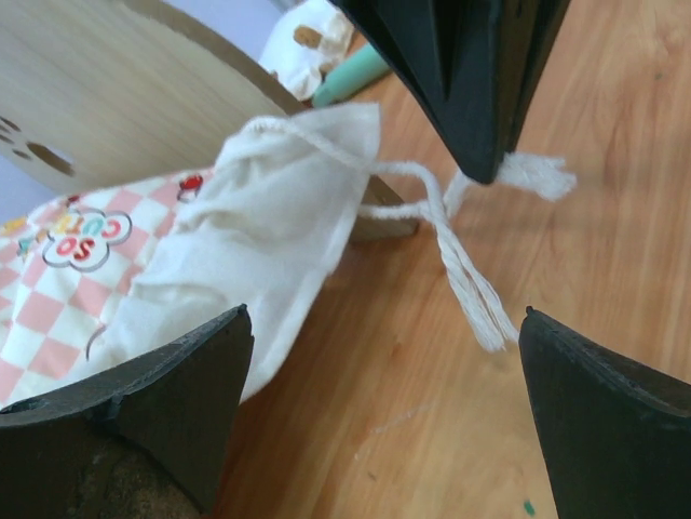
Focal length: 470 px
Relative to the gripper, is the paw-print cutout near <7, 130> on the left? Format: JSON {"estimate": true}
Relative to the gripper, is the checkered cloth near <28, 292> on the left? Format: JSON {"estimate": true}
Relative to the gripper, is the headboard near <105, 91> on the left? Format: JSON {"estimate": true}
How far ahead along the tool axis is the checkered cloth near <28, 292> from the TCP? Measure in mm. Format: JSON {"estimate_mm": 43}
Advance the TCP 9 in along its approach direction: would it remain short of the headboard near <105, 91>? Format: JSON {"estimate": false}
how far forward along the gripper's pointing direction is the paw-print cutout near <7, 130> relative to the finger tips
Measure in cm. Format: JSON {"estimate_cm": 24.4}
